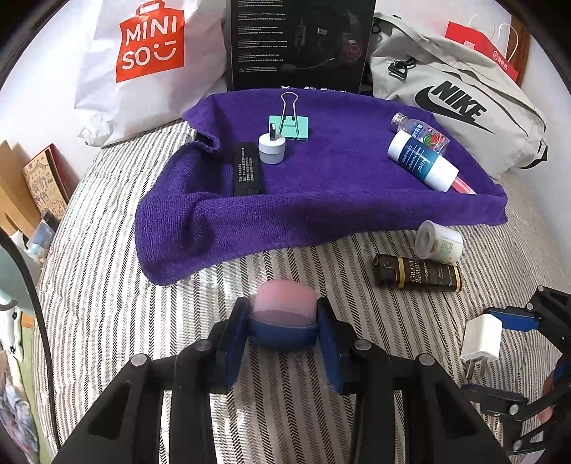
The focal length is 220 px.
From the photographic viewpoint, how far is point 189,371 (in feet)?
0.202

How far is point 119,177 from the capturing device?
0.188 meters

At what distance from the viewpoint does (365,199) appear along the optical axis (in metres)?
0.125

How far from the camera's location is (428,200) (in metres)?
0.129

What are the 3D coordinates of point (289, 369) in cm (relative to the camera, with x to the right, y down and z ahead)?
(0.4, 6.6, 10.5)

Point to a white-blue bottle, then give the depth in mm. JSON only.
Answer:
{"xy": [421, 161], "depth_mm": 168}

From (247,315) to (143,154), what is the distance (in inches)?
9.08

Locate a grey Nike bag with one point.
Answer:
(460, 107)

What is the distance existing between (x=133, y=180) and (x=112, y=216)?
0.048m

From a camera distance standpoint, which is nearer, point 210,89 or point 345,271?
point 345,271

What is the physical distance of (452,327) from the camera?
4.52 inches

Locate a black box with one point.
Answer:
(300, 43)

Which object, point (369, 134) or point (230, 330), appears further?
point (369, 134)

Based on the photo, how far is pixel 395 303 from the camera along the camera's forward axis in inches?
4.98

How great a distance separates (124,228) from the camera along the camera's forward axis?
0.152 metres

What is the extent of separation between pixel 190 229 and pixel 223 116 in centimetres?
17.6

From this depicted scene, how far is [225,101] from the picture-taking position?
21.8 centimetres

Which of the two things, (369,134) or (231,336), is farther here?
(369,134)

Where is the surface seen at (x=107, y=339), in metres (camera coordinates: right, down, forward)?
(-0.117, 0.062, 0.103)

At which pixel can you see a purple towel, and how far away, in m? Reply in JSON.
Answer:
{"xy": [321, 200], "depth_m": 0.122}

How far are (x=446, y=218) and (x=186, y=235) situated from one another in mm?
199

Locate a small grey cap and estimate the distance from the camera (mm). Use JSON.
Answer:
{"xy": [271, 146], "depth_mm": 167}

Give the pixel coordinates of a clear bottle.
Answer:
[425, 132]
